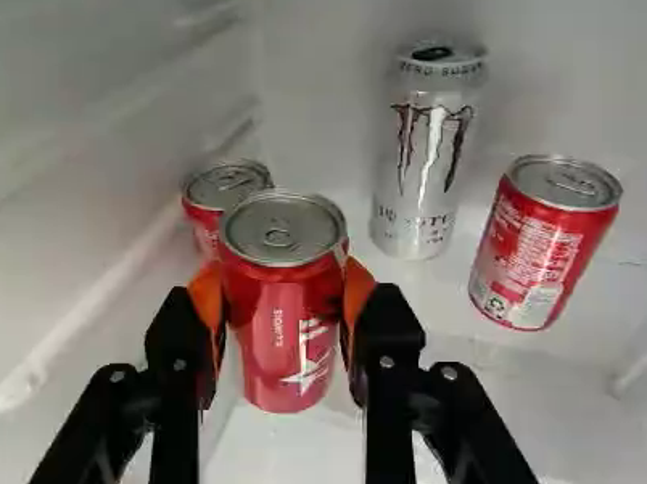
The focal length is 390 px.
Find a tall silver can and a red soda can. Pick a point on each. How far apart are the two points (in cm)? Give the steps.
Tall silver can: at (424, 150), depth ≈ 24.6 cm
Red soda can: at (284, 324), depth ≈ 14.0 cm
Offset across the image ≈ 12.1 cm
Depth offset = 24.6 - 14.0 = 10.6 cm
Distance = √(offset across the image² + depth offset²) = √(12.1² + 10.6²) = 16.1 cm
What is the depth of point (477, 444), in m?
0.10
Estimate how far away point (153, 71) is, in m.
0.21
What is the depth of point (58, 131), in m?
0.17
